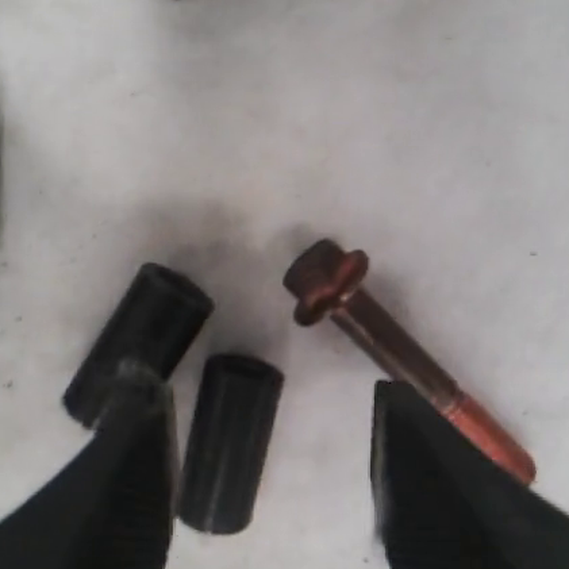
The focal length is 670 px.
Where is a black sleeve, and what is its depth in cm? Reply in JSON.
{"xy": [227, 439], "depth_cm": 13.9}
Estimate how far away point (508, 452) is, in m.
0.153
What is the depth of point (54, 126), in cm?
14.2
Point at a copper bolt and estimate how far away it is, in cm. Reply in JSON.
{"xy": [400, 357], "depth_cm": 14.4}
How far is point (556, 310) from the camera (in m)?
0.156
